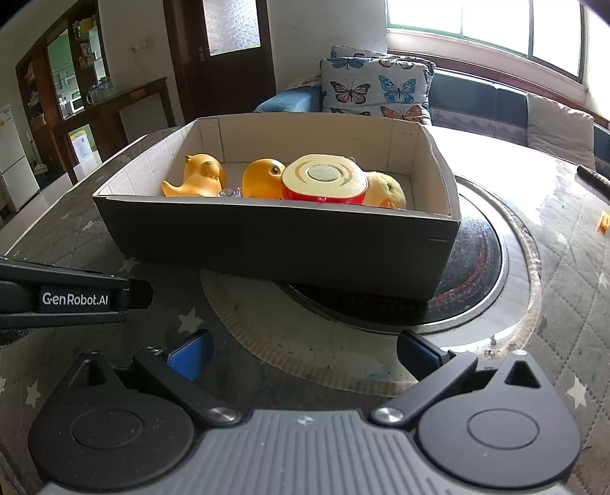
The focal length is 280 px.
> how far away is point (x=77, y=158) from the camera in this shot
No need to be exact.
around 2.84 metres
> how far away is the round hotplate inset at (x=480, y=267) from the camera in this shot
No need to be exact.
around 0.20 metres
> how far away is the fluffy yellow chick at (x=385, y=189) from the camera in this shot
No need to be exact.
around 0.20 metres
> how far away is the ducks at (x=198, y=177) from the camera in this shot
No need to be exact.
around 0.23 metres
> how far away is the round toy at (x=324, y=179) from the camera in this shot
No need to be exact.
around 0.17 metres
